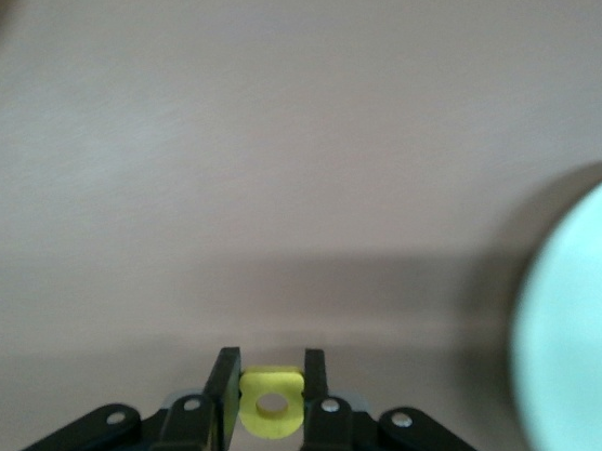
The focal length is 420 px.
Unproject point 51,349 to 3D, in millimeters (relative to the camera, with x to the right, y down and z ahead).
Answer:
(-125, 62, 208)

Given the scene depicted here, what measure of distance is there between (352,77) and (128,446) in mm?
182

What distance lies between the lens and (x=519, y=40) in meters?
0.215

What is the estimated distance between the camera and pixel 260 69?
0.209 m

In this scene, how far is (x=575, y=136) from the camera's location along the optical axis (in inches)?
8.58

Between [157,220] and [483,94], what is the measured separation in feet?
0.585

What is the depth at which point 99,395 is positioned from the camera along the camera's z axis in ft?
0.690

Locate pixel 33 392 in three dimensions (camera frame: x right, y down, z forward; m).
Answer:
(-0.134, 0.084, 0.209)

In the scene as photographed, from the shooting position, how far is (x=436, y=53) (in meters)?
0.213

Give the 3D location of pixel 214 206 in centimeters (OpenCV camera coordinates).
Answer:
(-4.3, -1.0, 21.0)

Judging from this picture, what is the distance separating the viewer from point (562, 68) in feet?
0.711

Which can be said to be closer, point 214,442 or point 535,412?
point 214,442

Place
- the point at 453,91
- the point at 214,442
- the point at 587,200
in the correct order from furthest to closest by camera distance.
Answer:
the point at 453,91 > the point at 587,200 > the point at 214,442

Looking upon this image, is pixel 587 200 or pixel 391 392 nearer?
pixel 587 200

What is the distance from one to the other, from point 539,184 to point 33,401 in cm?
28.2

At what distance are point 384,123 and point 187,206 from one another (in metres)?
0.108

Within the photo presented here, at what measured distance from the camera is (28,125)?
203 millimetres

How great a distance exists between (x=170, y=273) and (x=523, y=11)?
226 mm

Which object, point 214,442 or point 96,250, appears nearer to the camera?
point 214,442

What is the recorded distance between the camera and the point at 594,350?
21.6 cm

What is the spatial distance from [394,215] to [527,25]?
122 mm

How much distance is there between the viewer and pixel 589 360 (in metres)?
0.216

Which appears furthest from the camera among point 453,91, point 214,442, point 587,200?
point 453,91
